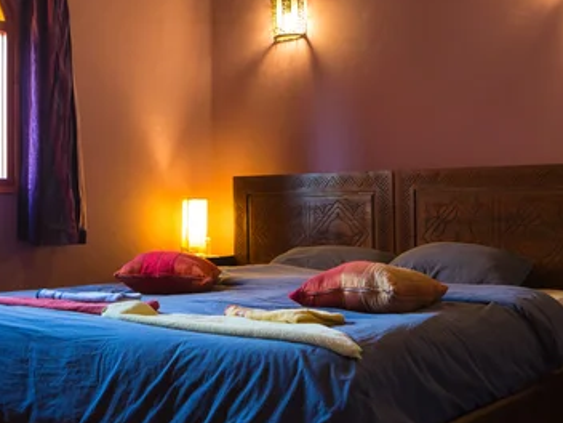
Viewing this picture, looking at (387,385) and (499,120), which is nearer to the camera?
(387,385)

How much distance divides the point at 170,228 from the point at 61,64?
53.4 inches

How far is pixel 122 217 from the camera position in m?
4.90

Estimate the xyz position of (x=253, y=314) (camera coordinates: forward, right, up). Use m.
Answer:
(2.58, -0.09, -0.32)

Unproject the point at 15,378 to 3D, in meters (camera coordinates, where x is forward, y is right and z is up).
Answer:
(2.65, -0.87, -0.54)

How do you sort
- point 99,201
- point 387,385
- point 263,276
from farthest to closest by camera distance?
point 99,201, point 263,276, point 387,385

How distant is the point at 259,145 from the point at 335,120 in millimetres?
594

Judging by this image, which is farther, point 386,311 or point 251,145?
point 251,145

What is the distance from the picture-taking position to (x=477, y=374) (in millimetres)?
2593

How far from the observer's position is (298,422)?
2018mm

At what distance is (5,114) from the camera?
426 centimetres

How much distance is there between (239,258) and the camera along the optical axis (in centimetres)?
504

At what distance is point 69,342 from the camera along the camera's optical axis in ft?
8.28

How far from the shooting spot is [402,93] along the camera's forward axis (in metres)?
4.51

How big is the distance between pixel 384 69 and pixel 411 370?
8.48ft

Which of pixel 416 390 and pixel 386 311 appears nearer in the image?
pixel 416 390

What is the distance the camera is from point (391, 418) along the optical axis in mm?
2130

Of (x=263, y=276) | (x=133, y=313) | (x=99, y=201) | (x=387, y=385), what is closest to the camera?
(x=387, y=385)

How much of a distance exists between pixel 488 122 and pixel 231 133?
1785 mm

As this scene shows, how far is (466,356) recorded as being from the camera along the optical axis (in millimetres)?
2590

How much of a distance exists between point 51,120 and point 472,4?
2.29 m

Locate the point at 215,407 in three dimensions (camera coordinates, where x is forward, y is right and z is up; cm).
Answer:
(213, -17, -50)

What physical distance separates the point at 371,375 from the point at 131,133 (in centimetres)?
316
